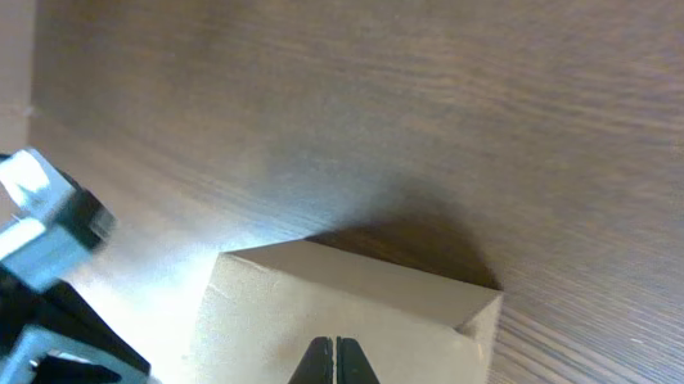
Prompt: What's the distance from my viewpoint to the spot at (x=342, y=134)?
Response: 380 millimetres

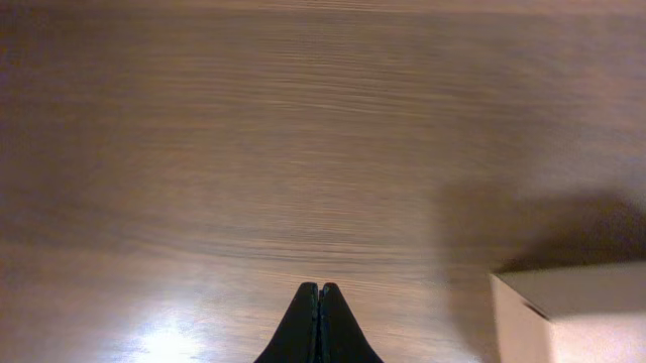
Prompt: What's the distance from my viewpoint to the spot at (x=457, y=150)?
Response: 332 millimetres

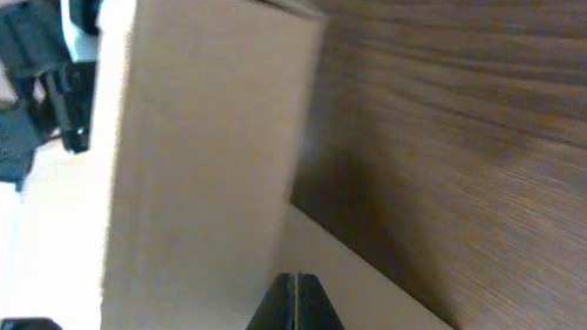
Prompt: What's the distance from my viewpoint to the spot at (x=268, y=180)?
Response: 97 millimetres

